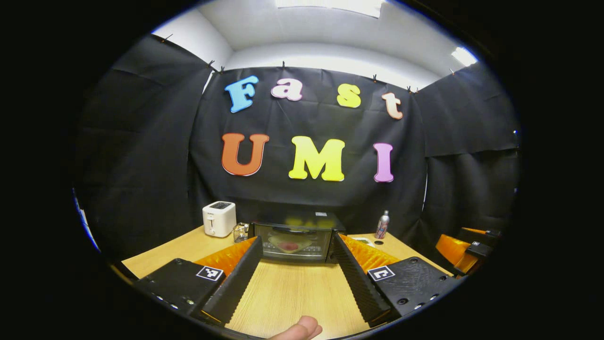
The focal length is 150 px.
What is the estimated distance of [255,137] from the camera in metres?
0.89

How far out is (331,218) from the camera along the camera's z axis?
580mm

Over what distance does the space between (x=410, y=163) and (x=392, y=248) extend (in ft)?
2.34

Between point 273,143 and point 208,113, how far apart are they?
544mm

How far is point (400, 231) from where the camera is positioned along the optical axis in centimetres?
87.5

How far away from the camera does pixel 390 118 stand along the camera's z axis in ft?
3.02

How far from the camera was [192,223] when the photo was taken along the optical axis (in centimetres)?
79.3

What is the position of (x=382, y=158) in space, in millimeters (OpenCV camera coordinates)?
(547, -105, 894)

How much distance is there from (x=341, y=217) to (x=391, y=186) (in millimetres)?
428

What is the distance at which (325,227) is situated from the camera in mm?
465

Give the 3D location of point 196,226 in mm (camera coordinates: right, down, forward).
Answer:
(-741, 435, 816)

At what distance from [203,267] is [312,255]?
0.50m

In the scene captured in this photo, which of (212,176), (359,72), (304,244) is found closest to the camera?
(304,244)

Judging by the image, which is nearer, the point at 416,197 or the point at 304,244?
the point at 304,244

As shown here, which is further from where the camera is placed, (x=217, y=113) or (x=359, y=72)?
(x=359, y=72)

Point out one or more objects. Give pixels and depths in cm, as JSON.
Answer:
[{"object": "black electric oven", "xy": [295, 241], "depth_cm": 47.2}, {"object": "white toaster", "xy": [219, 218], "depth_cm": 57.4}]

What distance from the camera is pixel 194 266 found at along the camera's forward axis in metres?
0.06

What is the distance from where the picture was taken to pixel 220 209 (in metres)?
0.62
